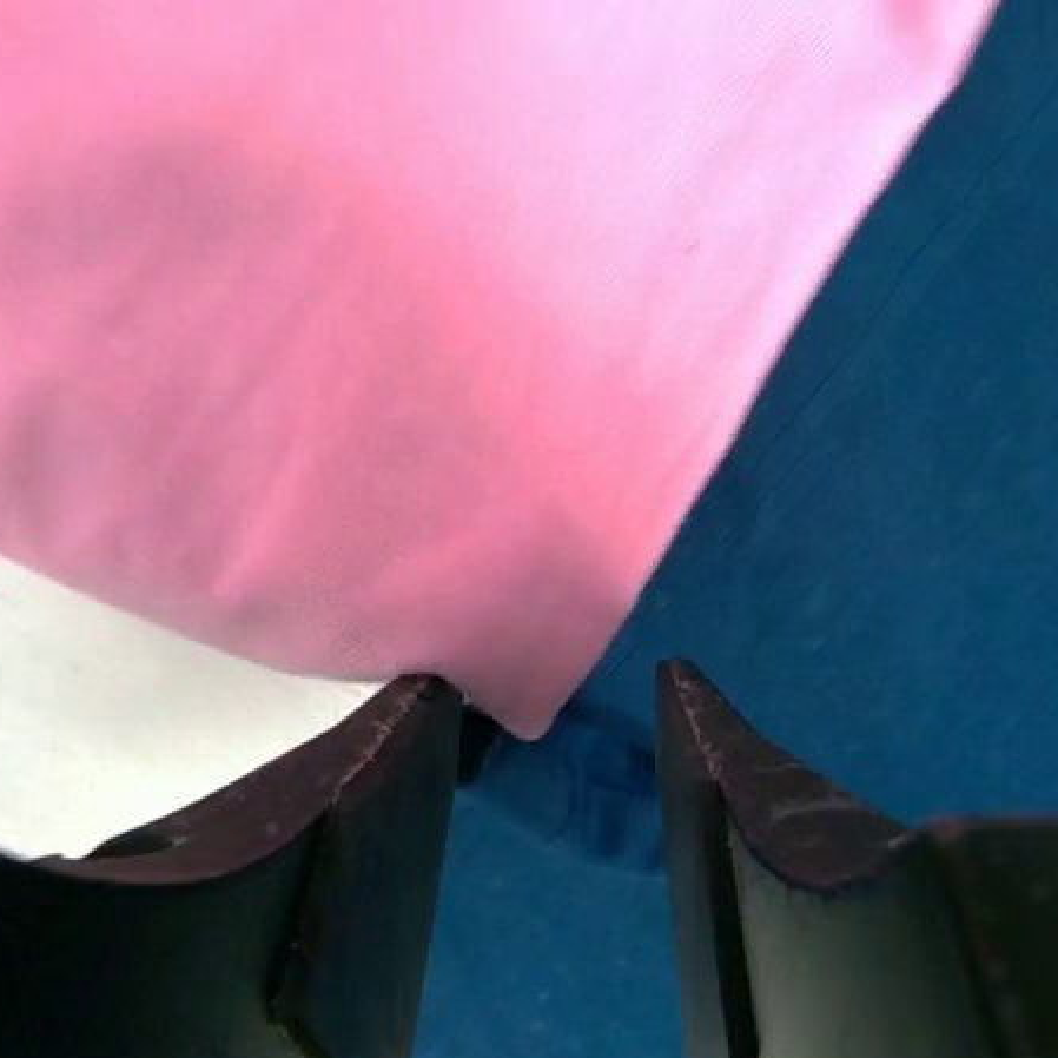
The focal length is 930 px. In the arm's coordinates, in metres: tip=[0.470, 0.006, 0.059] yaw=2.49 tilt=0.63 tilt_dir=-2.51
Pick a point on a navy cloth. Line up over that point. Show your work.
Navy cloth: at (1016, 552)
Going straight down, the gripper lands at: (550, 669)
Error right in the picture ≈ 0.107 m
Error up in the picture ≈ 0.006 m
Picture right, in the arm's axes = (cos(yaw), sin(yaw)) = (cos(2.49), sin(2.49)) = (-0.795, 0.606)
Picture up, in the arm's axes = (-sin(yaw), cos(yaw)) = (-0.606, -0.795)
Move = error right * picture right + error up * picture up = 0.107 * (-0.795, 0.606) + 0.006 * (-0.606, -0.795) = (-0.089, 0.060) m
Goal = tip + move = (0.470, 0.006) + (-0.089, 0.060) = (0.381, 0.066) m
Length of the move = sqrt((-0.089)^2 + 0.060^2) = 0.107 m
Lined up before moving (within 0.02 m)? 0.107 >= 0.02, so no
